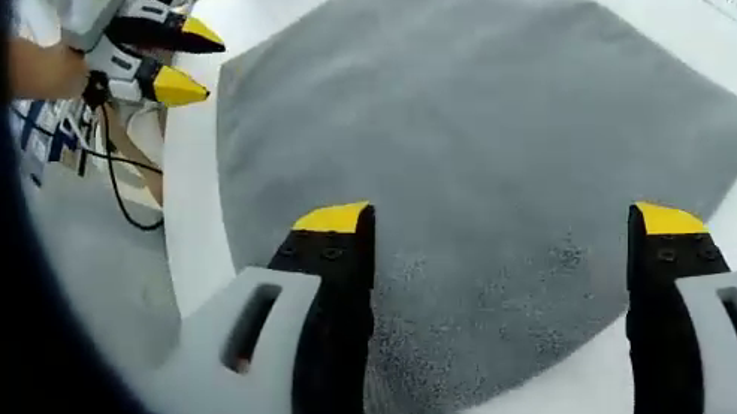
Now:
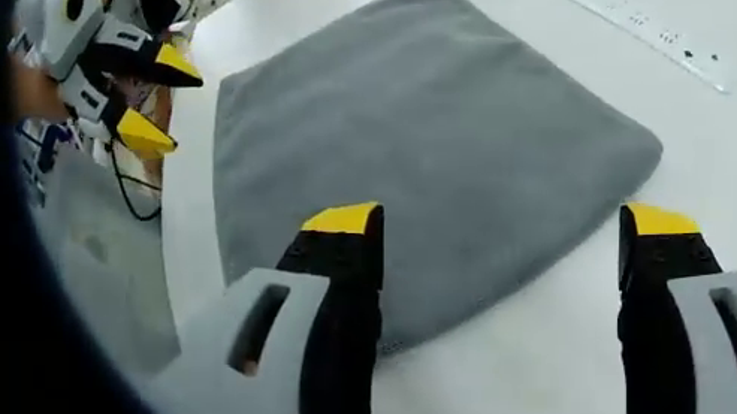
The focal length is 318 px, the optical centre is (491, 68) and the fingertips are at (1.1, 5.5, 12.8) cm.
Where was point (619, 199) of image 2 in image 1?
[723, 179]
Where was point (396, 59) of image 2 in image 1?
[438, 23]
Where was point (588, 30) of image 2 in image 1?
out of view
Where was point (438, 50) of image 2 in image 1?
[489, 10]
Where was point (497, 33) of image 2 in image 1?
out of view
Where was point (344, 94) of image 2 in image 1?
[375, 70]
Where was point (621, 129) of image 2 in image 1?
[717, 101]
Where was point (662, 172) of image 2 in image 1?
out of view
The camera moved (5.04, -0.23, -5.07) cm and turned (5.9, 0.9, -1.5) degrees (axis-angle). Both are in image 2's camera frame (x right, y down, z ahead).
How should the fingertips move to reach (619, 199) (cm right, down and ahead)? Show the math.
Same point in image 1: (723, 179)
Lens distortion: too large to triangulate
Depth by eye: about 19.1 cm
Right of the camera: about 8.8 cm
Down from the camera: about 9.0 cm
Offset = (right, down, depth) - fingertips = (8.8, 9.0, 19.1) - (1.1, 5.5, 12.8) = (7.7, 3.5, 6.3) cm
Would closing now pinch that exact spot? no
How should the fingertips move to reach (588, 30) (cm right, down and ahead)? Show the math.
Same point in image 1: out of view, so can't triangulate
Depth by eye: about 32.8 cm
Right of the camera: about 10.4 cm
Down from the camera: about -4.1 cm
Offset = (right, down, depth) - fingertips = (10.4, -4.1, 32.8) - (1.1, 5.5, 12.8) = (9.3, -9.6, 20.0) cm
Would closing now pinch that exact spot? no
